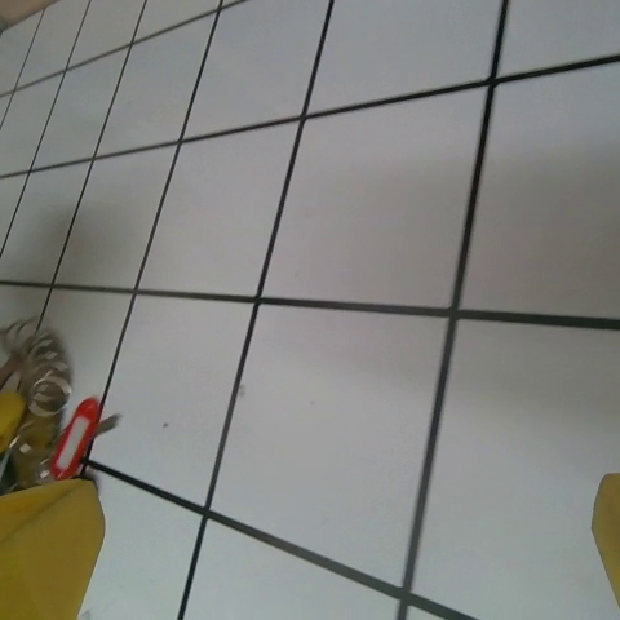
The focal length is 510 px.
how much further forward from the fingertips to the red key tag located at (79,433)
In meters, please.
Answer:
0.159 meters
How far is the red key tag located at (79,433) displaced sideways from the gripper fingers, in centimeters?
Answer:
left 14.8 centimeters
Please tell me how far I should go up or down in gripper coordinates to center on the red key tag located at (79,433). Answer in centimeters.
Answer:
down 11.6 centimeters
